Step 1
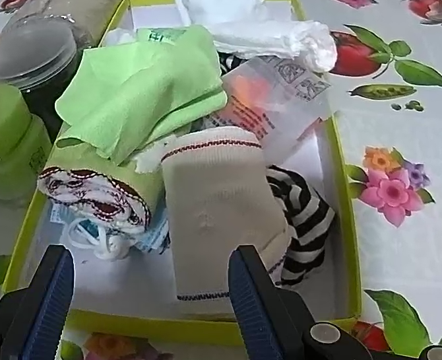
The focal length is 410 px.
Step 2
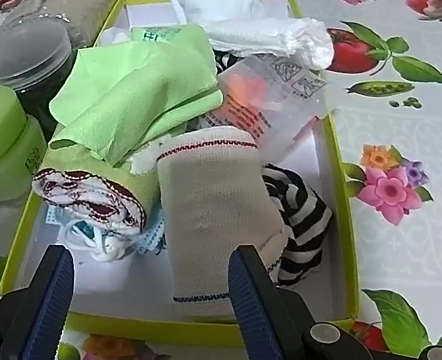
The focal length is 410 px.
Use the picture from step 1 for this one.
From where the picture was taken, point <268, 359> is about 0.083 meters away.
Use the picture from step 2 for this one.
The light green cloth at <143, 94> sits 0.161 meters from the camera.
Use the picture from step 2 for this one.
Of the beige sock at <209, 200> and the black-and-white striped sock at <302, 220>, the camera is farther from the black-and-white striped sock.
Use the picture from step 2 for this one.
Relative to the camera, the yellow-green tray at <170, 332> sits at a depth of 0.160 meters.
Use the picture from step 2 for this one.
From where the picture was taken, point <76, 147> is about 0.163 meters away.
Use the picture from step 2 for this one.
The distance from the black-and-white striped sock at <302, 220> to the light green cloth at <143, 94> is 0.088 meters.
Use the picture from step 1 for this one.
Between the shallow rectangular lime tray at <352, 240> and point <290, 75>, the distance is 0.104 meters.
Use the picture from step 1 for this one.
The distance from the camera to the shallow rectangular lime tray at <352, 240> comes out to 0.169 meters.
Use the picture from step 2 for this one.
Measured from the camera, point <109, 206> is 0.169 meters away.
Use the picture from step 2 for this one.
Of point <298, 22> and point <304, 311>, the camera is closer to point <304, 311>.
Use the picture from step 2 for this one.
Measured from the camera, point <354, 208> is 0.216 meters away.
